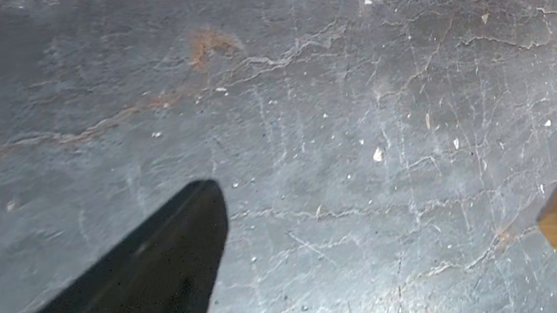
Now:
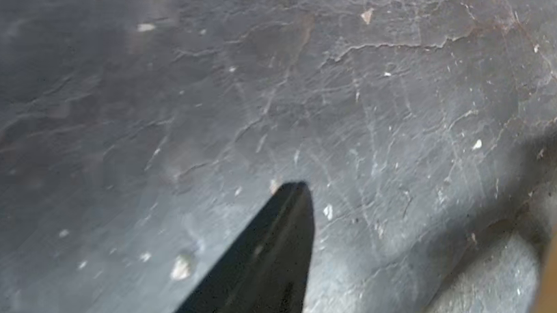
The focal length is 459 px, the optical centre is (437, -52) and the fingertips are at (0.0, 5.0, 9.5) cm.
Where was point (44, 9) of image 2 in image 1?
out of view
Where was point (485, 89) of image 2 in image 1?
[555, 85]
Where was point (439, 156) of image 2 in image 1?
[523, 124]
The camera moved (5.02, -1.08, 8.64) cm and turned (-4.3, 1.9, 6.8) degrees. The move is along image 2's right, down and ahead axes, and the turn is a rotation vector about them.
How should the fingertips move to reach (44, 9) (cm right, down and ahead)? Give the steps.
Match in image 1: out of view, so can't triangulate
Estimated depth: about 12.9 cm
Right of the camera = (x - centre x) * depth / focal length = (44 - 437) * 12.9 / 459 = -11.0 cm
Down from the camera = (y - centre y) * depth / focal length = (9 - (-52)) * 12.9 / 459 = 1.7 cm
Offset = (right, down, depth) - fingertips = (-11.0, 1.7, 12.9) - (0.0, 5.0, 9.5) = (-11.0, -3.3, 3.4) cm
Between the fingers? no
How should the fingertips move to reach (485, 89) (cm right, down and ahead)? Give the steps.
Match in image 1: (555, 85)
Lens distortion: small
Corrected for the turn = (555, 85) rotated by (4.3, -1.9, -6.8) degrees = (550, 34)
Parallax in x = 550 - 485 = 65 px
Pixels from centre = 550 - 437 = 113 px
Depth = (focal length * move right - pixels from centre * move ahead) / parallax = (459 * 5.02 - 113 * 8.64) / 65 = (2304.18 - 976.32) / 65 = 1327.86 / 65 = 20.4 cm
Right of the camera: about 2.1 cm
Down from the camera: about 5.8 cm
Offset = (right, down, depth) - fingertips = (2.1, 5.8, 20.4) - (0.0, 5.0, 9.5) = (2.1, 0.8, 10.9) cm
Between the fingers? no
